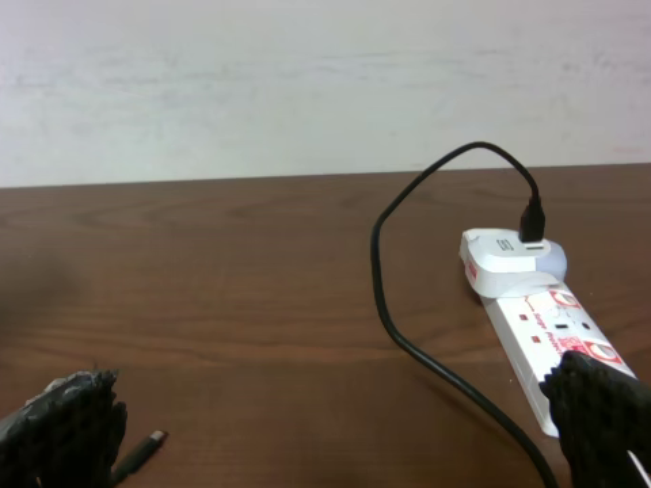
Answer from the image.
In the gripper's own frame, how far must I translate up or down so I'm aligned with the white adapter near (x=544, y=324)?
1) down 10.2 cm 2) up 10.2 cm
1
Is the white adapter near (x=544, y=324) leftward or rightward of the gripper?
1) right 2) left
1
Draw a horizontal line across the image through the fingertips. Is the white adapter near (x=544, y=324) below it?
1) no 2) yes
1
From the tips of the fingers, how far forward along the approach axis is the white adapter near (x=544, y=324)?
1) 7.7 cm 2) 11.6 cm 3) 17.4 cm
3
